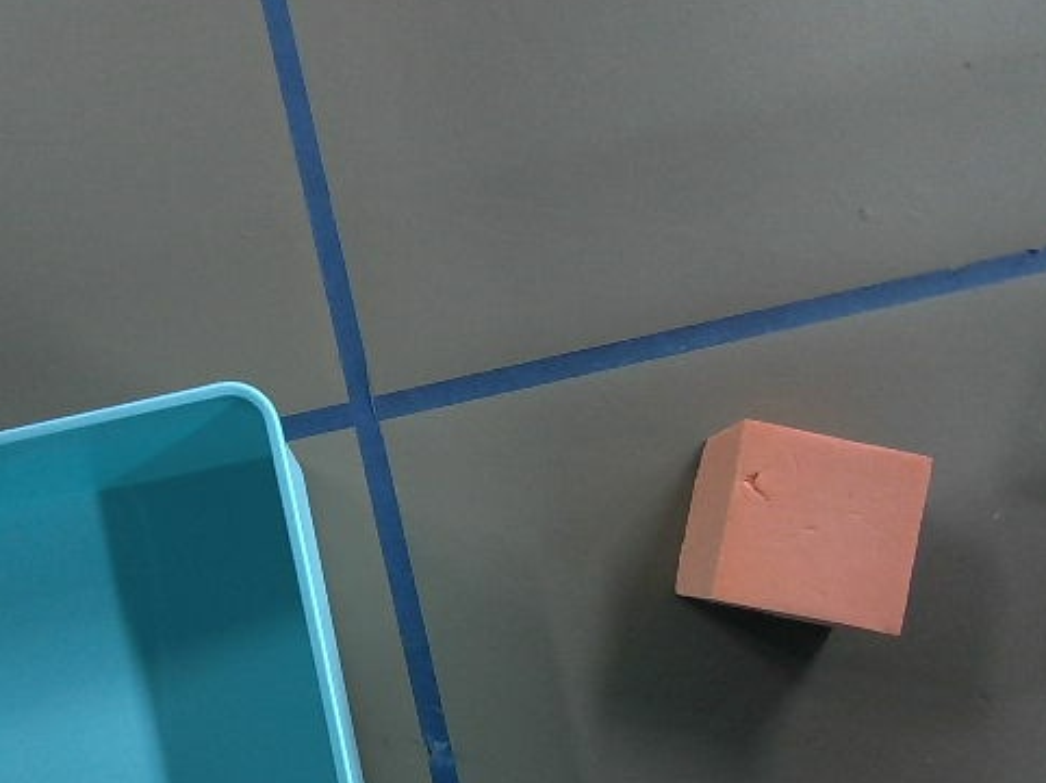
Imagine someone sliding the orange cube @ (801, 528) over to the teal box @ (40, 773). Right or left, in the image?
left
Is the orange cube @ (801, 528) narrower than a width of 0.2 m?
yes
is the teal box @ (40, 773) down or up from the orange cube @ (801, 528) in the frame
down
